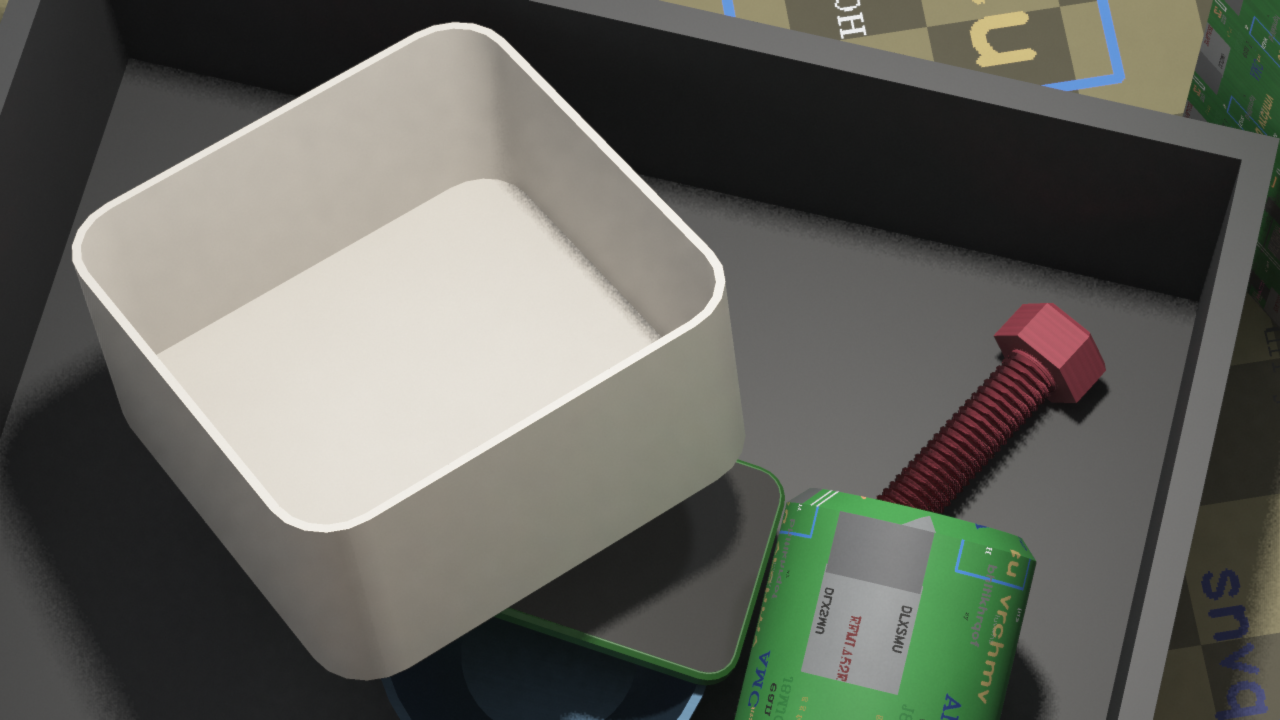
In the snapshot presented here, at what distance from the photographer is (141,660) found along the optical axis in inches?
49.40

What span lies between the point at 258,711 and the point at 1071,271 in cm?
31.2

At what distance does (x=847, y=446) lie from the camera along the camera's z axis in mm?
1276

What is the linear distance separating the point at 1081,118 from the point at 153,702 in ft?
1.17

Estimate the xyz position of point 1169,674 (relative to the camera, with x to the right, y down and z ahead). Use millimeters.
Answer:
(173, 103, 1248)

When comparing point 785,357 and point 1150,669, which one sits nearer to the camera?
point 1150,669

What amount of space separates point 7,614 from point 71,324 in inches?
4.11

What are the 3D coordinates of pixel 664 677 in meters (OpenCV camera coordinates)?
(0.008, 0.103, 1.236)

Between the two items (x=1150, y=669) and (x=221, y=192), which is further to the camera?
(x=221, y=192)

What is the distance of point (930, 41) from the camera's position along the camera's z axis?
1.33 m

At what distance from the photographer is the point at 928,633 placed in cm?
114.4

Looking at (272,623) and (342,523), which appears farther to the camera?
(272,623)

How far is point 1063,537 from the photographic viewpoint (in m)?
1.26

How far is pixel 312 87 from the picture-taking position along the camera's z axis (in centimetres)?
131.7

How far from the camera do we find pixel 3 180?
1.22m

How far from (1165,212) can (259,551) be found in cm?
31.7

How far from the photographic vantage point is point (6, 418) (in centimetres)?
128.6
